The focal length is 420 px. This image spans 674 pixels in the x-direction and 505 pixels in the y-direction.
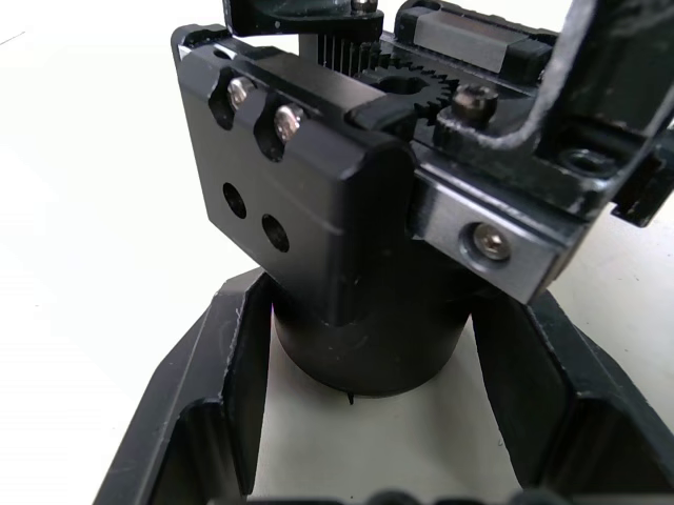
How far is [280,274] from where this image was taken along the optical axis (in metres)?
0.067

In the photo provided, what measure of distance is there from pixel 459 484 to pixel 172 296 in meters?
0.083

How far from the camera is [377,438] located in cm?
8.9

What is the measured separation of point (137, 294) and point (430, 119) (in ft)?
0.299

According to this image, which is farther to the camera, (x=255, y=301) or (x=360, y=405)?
(x=360, y=405)

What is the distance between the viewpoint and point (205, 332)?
0.065m

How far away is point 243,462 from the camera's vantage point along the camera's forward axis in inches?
2.49

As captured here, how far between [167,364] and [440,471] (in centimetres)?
5.9

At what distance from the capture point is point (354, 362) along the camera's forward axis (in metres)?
0.081

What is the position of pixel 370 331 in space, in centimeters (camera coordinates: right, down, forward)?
(0.6, 1.4, 7.4)

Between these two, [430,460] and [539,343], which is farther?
[430,460]

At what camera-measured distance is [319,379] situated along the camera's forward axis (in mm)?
93

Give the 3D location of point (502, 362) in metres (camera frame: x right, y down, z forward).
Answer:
(0.030, 0.020, 0.075)

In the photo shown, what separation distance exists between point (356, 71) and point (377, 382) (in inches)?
2.46

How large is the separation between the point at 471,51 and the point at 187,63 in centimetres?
4.7

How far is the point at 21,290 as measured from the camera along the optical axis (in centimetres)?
11.3

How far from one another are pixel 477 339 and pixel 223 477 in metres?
0.053

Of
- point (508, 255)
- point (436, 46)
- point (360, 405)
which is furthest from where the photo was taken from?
point (360, 405)

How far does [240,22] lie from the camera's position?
69mm

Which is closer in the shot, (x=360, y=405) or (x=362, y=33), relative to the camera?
(x=362, y=33)

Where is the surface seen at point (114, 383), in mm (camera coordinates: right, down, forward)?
(-52, 30, 95)

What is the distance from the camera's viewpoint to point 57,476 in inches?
3.21

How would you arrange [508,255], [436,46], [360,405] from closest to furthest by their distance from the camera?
1. [508,255]
2. [436,46]
3. [360,405]
